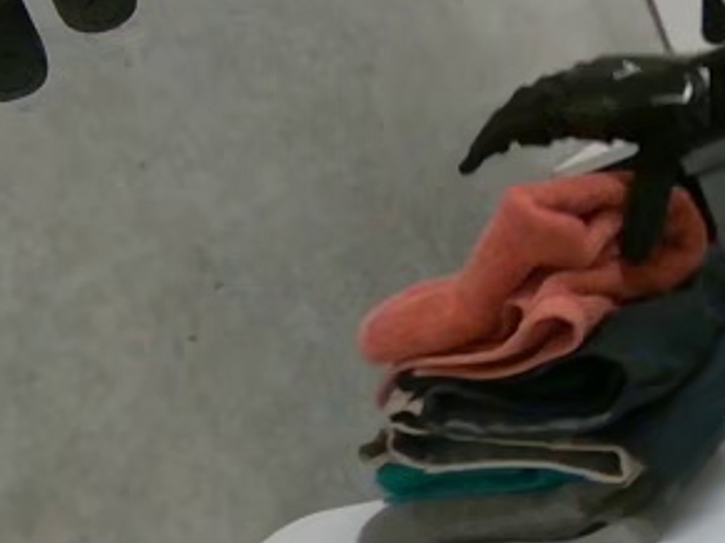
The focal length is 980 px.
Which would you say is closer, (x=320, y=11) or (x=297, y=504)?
(x=297, y=504)

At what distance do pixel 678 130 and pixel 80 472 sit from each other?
548 millimetres

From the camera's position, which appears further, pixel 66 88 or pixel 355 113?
pixel 355 113

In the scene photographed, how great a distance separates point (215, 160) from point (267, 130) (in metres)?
0.110

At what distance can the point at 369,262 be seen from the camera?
1.255 metres

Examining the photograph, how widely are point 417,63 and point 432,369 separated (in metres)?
0.956

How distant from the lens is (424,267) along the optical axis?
1358 mm

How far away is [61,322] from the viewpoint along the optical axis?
2.784ft

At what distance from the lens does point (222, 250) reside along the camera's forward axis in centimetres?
104.1

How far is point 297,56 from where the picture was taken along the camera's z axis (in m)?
1.259

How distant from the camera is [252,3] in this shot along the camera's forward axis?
1212 mm

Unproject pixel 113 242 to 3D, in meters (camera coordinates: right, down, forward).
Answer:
(-0.233, -0.026, 0.924)

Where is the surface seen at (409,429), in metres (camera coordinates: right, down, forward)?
(0.032, 0.105, 0.645)

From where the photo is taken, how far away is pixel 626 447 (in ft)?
1.914

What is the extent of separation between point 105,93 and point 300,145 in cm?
29.4

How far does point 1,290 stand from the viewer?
811mm

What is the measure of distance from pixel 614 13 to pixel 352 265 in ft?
4.758

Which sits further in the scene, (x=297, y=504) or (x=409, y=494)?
(x=297, y=504)

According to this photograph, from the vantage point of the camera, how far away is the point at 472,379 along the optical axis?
62.4cm

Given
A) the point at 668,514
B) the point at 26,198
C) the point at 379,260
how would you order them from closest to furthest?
the point at 668,514, the point at 26,198, the point at 379,260

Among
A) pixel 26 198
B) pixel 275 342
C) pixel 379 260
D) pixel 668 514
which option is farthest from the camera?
pixel 379 260

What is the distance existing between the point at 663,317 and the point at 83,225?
0.537 meters

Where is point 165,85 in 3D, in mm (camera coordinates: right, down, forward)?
(-207, -195, 1044)
